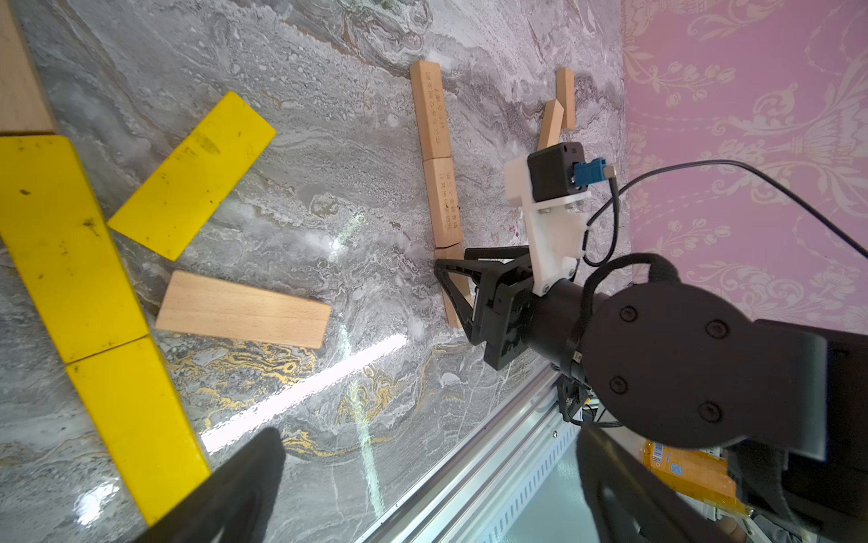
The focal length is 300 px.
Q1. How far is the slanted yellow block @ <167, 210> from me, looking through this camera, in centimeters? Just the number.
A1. 15.4

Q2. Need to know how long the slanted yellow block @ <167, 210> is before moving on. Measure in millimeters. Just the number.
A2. 89

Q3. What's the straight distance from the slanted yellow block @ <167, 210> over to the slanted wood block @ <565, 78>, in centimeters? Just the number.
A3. 46.5

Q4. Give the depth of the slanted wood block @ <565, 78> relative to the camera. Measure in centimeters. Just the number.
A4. 41.6

